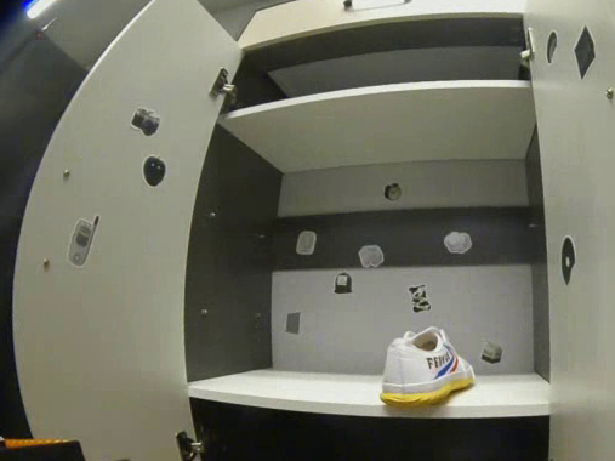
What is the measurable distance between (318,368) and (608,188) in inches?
25.57

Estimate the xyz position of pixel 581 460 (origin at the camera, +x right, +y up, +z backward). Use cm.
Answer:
(19.0, -19.7, -18.6)

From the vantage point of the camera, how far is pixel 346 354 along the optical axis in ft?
2.291

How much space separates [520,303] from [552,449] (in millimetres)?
364

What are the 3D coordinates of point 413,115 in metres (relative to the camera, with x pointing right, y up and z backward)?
(0.154, 0.214, -0.593)

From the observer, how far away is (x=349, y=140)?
27.32 inches

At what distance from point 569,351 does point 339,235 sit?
549 mm

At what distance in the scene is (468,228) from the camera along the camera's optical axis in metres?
0.670

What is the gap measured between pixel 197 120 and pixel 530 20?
0.510 m

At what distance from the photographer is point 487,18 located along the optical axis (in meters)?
0.521

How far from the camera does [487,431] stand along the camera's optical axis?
20.66 inches

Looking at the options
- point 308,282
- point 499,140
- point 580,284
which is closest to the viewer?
point 580,284

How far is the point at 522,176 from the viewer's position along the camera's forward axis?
657mm

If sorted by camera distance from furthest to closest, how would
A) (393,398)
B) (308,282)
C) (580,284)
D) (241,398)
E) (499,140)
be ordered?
(308,282) → (499,140) → (241,398) → (393,398) → (580,284)

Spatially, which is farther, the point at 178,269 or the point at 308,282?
the point at 308,282

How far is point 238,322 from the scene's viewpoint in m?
0.672

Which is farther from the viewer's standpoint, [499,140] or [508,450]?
[499,140]

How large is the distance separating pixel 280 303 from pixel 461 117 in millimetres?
520

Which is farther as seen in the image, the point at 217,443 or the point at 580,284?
the point at 217,443

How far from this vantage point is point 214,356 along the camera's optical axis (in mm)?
593

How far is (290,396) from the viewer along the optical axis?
452 millimetres

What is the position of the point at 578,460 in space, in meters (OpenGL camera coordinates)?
(0.192, -0.203, -0.192)

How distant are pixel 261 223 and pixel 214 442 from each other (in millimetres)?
453
